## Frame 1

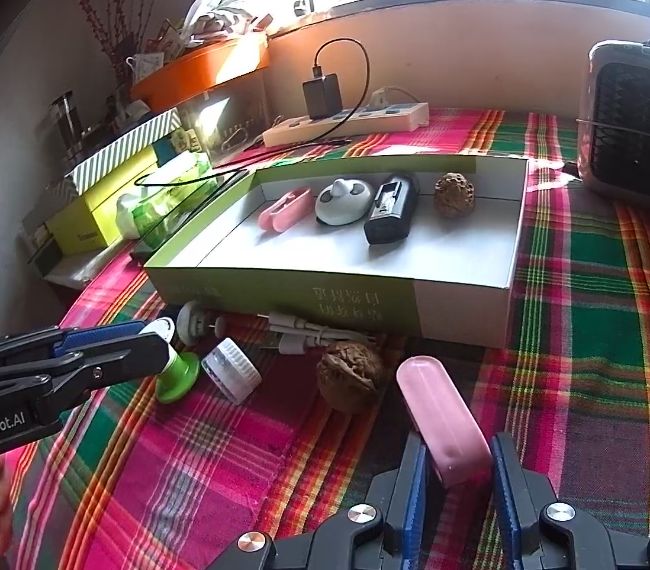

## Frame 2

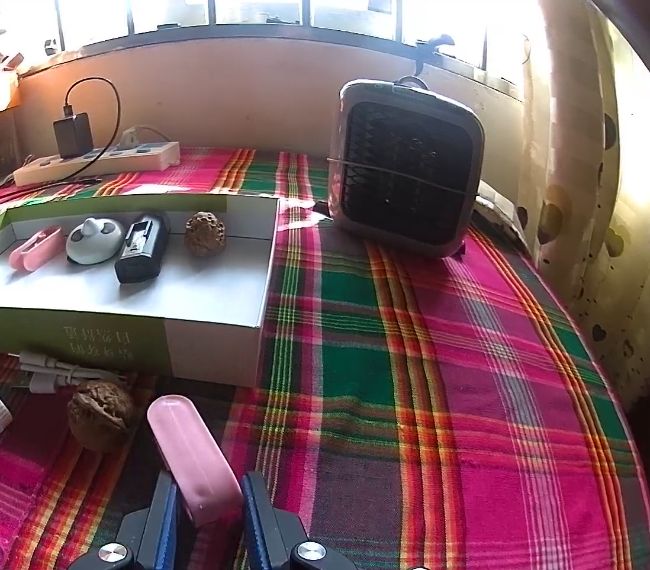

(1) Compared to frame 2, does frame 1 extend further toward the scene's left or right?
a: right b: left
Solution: b: left
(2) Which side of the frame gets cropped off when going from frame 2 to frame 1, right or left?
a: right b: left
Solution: a: right
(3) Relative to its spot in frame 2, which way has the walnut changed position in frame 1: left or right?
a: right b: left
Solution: a: right
